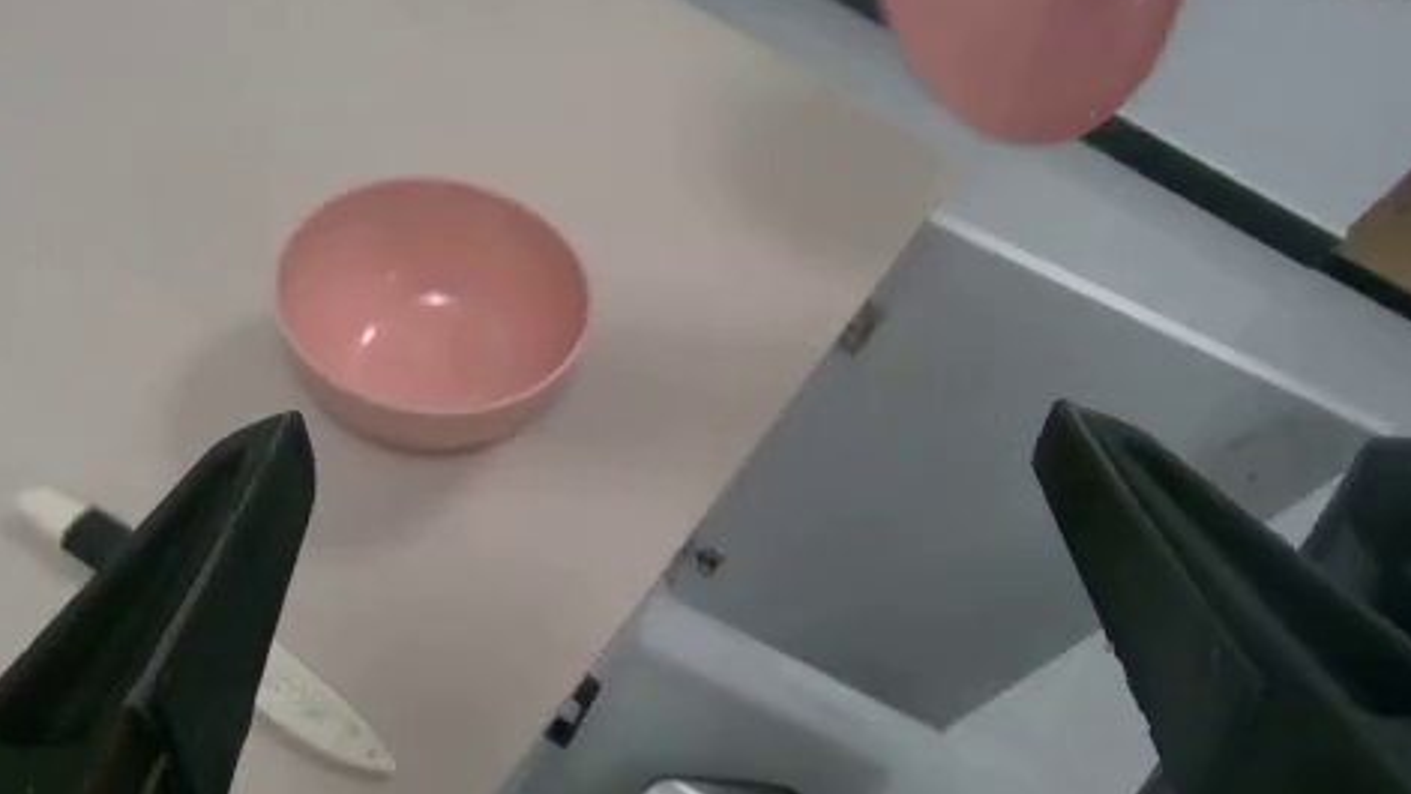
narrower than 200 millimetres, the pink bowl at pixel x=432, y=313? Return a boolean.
True

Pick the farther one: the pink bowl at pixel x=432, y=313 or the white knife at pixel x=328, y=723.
The pink bowl

